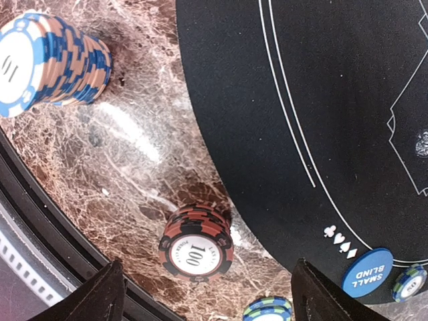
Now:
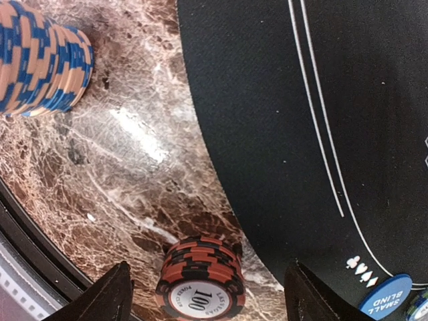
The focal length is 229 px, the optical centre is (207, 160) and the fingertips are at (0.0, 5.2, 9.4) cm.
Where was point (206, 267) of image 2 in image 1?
[199, 222]
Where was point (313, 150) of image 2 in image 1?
[283, 130]
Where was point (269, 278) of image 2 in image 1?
[255, 244]
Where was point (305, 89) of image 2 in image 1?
[275, 83]
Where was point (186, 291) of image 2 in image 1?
[183, 246]
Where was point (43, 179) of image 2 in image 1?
[65, 161]
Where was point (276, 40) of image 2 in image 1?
[251, 47]
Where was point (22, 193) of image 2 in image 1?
[43, 175]
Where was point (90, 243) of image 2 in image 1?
[103, 215]
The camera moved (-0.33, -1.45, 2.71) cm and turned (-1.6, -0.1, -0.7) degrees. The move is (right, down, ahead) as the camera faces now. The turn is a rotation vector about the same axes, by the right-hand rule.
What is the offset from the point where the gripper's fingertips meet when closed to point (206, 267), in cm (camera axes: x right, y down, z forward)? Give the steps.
Match in image 1: (199, 222)
Lens distortion: too large to triangulate
Depth by eye ≈ 8.3 cm
Right of the camera ≈ -0.1 cm
Down from the camera ≈ 4.2 cm
Offset = (right, down, depth) - fingertips = (-0.1, 4.2, 8.3) - (0.0, 5.2, 9.4) = (-0.1, -1.0, -1.1) cm
Would closing now pinch that exact spot? maybe
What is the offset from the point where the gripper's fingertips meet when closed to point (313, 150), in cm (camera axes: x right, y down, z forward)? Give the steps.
Match in image 1: (283, 130)
Lens distortion: too large to triangulate
Depth by eye ≈ 8.8 cm
Right of the camera ≈ 4.4 cm
Down from the camera ≈ -0.4 cm
Offset = (right, down, depth) - fingertips = (4.4, -0.4, 8.8) - (0.0, 5.2, 9.4) = (4.4, -5.6, -0.6) cm
Would closing now pinch that exact spot? no
